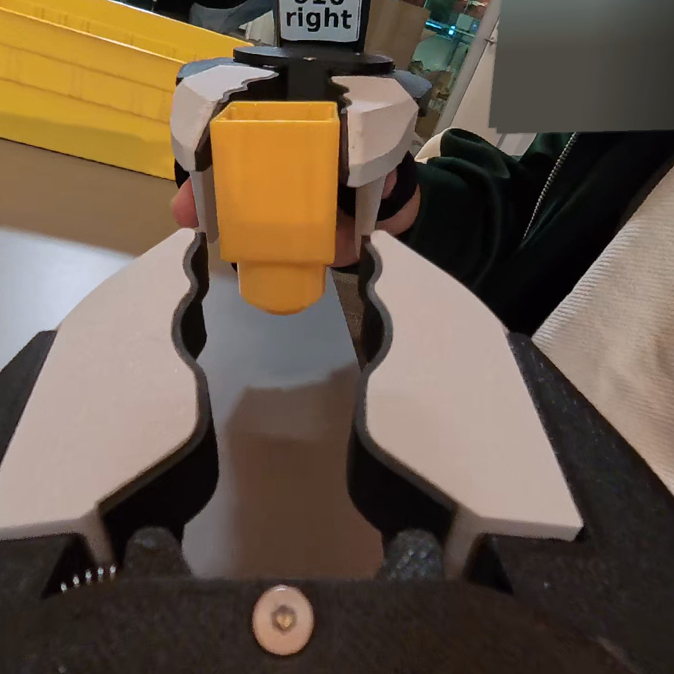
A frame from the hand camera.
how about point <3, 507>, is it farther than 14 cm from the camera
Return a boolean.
false
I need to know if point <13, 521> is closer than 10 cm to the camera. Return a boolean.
true
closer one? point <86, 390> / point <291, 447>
Point <86, 390> is the nearer one.
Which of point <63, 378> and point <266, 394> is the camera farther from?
point <266, 394>
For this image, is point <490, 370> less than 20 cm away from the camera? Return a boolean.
true
